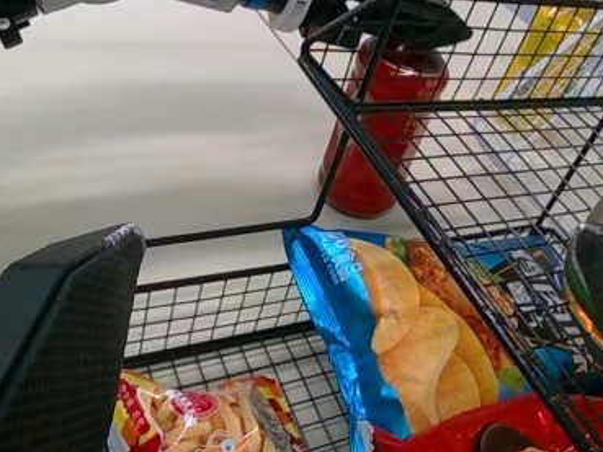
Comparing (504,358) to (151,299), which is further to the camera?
(151,299)

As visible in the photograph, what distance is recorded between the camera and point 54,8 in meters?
0.292

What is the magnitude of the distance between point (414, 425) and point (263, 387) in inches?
3.24

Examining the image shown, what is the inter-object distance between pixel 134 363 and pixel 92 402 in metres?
0.251

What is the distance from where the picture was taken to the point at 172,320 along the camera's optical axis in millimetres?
341

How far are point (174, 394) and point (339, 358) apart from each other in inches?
2.94

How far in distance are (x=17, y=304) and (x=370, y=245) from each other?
9.34 inches

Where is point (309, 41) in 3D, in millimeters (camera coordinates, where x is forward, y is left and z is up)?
(228, -3, 67)

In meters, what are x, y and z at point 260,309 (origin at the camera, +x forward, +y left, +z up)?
(0.333, 0.021, -0.043)

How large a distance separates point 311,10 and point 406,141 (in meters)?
0.108

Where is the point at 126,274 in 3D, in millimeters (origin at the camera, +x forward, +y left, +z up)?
(97, 26, -7)

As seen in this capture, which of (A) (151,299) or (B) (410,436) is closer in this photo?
(B) (410,436)

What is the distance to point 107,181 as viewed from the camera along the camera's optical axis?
1.340ft

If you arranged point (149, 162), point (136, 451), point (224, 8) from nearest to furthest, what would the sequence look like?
point (136, 451), point (224, 8), point (149, 162)

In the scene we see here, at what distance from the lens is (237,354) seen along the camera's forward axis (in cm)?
34.1

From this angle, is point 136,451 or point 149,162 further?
point 149,162

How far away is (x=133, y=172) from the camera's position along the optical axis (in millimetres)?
421

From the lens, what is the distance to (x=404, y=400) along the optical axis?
0.263 meters

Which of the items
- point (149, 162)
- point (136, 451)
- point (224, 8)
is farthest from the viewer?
point (149, 162)

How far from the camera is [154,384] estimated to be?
10.34 inches

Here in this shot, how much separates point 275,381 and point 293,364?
0.059ft

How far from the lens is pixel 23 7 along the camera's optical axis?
0.284m

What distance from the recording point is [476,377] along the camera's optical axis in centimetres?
26.9
